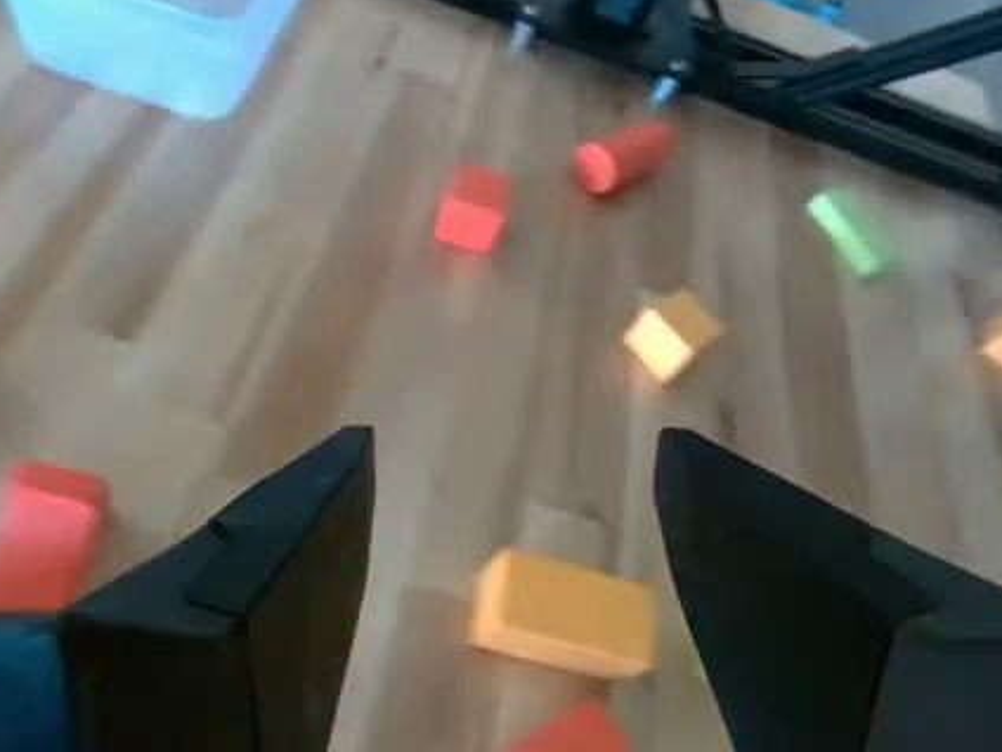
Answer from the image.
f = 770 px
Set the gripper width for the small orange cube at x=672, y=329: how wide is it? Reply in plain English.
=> My estimate is 4 cm.
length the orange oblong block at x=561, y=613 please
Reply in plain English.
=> Roughly 7 cm at its longest.
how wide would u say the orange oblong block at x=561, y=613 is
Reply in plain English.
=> roughly 4 cm
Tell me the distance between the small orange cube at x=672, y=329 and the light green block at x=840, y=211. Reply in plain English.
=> They're about 20 cm apart.
